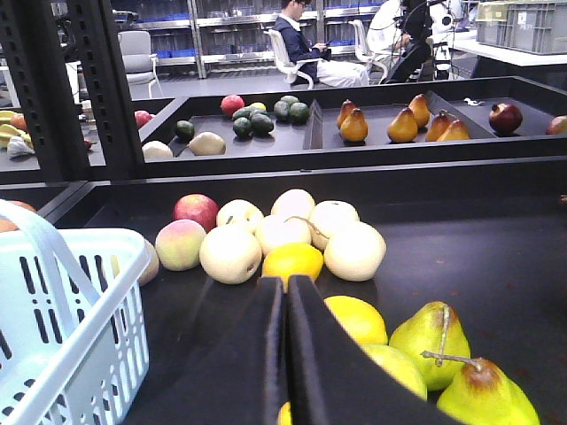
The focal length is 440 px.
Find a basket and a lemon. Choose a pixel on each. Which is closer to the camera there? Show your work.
Basket: pixel (73, 345), depth ≈ 29.9 cm
Lemon: pixel (290, 258), depth ≈ 56.9 cm
Compare the depths: 29.9 < 56.9
Answer: basket
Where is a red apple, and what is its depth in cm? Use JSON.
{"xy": [505, 117], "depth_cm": 111.3}
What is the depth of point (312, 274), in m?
0.58
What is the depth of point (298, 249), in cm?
58.4
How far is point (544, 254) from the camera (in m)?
0.64
